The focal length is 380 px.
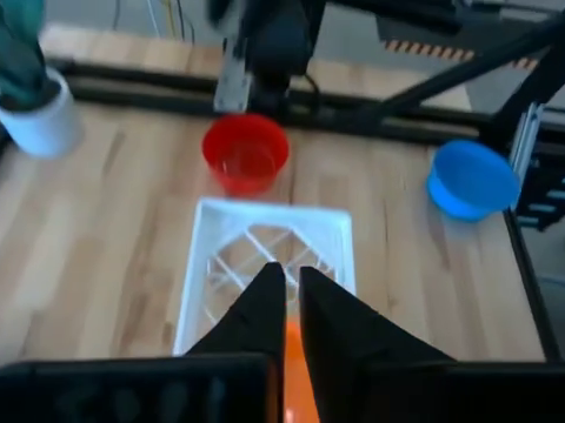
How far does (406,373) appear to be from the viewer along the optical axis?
4.7 cm

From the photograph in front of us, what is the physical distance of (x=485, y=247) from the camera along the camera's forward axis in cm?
53.8

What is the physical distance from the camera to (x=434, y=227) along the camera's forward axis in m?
0.544

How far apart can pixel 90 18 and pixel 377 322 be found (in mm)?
2448

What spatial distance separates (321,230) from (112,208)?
29.5 cm

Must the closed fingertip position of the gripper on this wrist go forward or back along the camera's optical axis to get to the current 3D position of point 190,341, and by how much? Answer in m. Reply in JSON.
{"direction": "forward", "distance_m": 0.168}

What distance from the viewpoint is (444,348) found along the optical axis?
45.4 centimetres

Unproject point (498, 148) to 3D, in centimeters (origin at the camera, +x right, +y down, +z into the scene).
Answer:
(33.4, -9.8, 60.8)

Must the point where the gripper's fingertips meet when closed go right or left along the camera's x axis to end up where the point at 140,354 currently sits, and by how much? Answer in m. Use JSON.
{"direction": "left", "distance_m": 0.157}

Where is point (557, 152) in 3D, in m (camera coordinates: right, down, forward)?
(0.435, -0.094, 0.626)

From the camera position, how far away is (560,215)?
73.8 cm

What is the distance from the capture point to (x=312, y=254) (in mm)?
341

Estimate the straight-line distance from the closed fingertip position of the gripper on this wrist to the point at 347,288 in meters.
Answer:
0.220

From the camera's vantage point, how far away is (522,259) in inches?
21.13

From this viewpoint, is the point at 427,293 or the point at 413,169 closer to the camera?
the point at 427,293

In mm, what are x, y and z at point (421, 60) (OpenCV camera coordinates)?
(717, -780, 2006)

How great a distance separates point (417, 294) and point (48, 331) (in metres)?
0.433

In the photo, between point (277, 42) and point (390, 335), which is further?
point (277, 42)

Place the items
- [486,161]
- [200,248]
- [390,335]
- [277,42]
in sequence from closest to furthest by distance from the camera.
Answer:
[390,335]
[200,248]
[277,42]
[486,161]

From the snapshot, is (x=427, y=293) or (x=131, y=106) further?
(x=131, y=106)

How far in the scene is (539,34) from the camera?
0.475 metres

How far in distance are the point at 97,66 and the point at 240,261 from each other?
40.8cm

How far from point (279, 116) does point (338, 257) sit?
32.8 centimetres

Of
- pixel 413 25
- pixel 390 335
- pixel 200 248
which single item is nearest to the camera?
pixel 390 335

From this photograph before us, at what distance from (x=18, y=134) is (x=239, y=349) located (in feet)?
1.804

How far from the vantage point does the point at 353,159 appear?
58.9 centimetres

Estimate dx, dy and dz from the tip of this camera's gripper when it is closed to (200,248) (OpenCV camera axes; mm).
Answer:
(-73, 11, 209)
